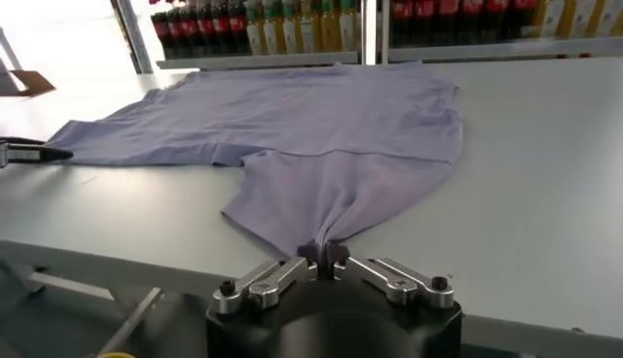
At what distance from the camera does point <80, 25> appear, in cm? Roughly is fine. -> 215 cm
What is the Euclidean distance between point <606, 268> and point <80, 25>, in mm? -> 2853 mm
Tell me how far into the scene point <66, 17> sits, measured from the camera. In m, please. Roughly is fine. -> 2.15 m
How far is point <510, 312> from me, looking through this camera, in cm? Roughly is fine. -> 18 cm
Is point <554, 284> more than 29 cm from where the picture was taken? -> nope
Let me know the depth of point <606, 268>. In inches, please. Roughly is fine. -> 8 in
